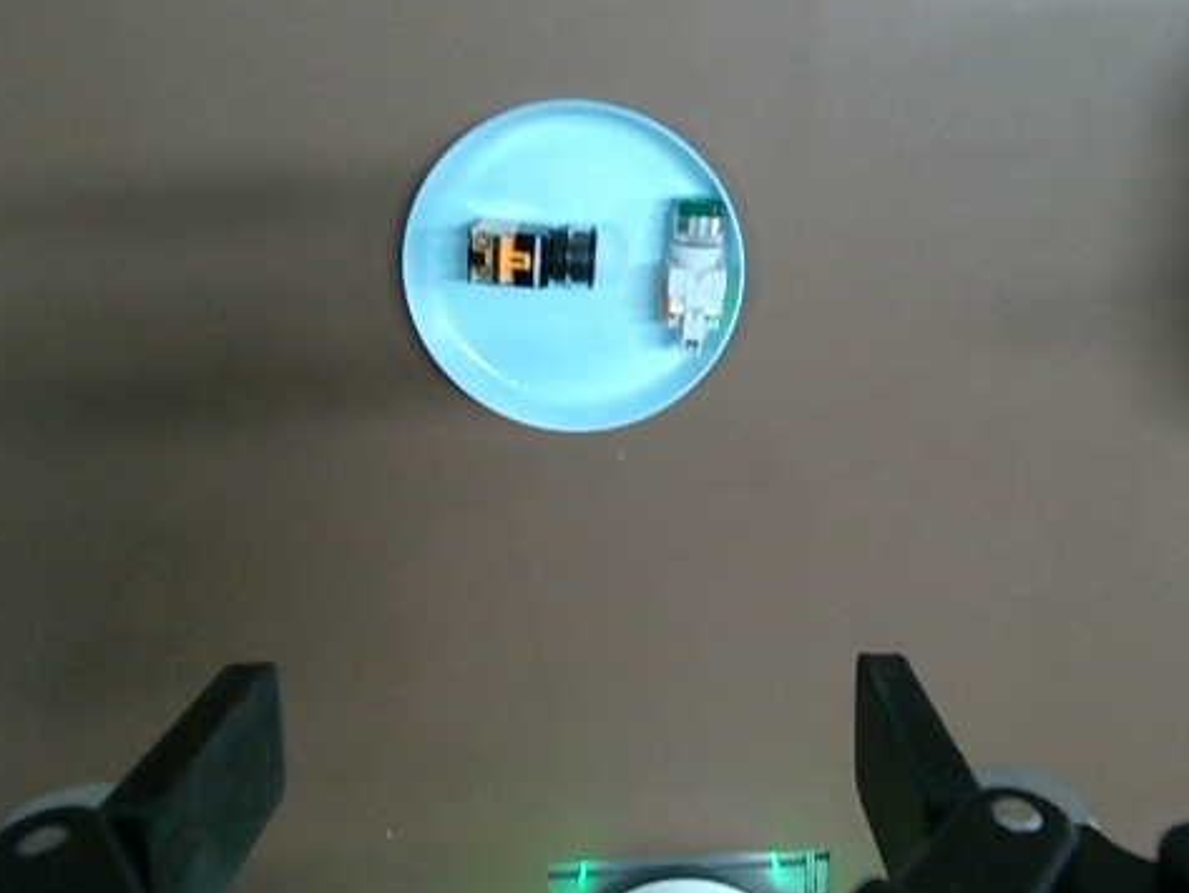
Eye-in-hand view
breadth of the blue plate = 7 inches
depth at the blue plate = 22 inches
